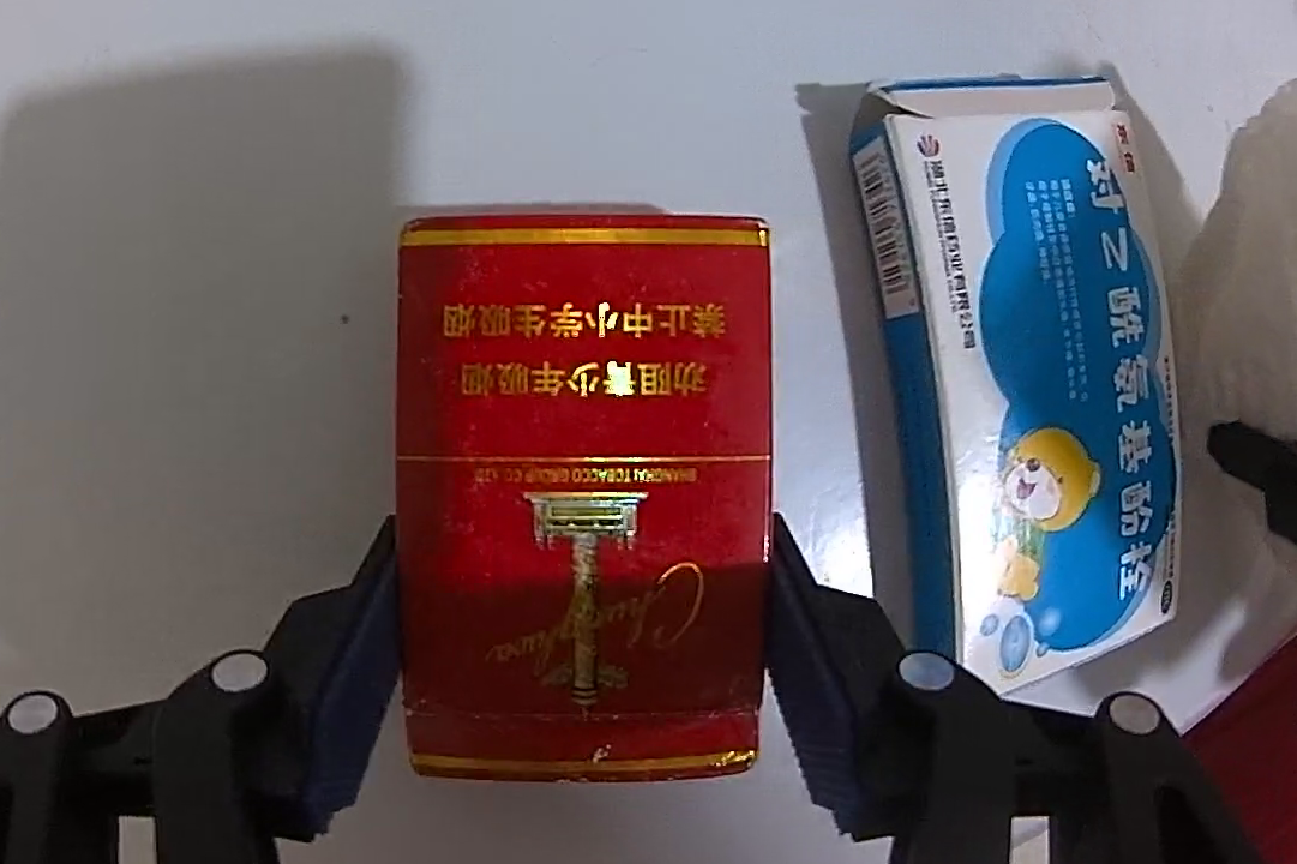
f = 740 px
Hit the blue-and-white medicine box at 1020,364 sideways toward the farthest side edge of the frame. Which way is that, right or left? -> left
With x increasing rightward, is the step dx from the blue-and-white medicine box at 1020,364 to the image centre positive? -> no
